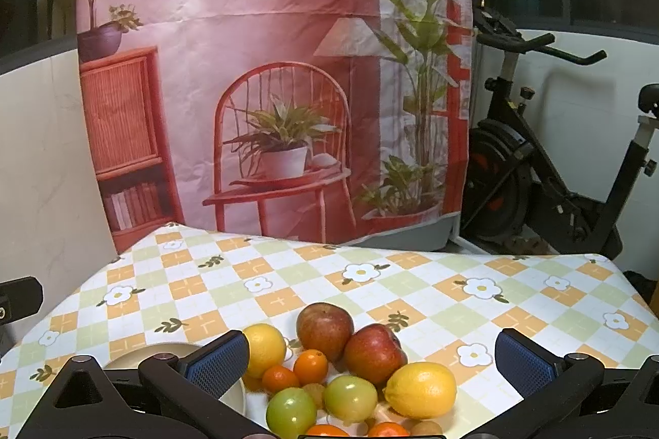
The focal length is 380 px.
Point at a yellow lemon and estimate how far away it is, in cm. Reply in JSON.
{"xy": [421, 388], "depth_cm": 31.0}
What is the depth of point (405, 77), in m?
1.14
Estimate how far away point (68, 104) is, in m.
0.84
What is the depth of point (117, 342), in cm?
40.6
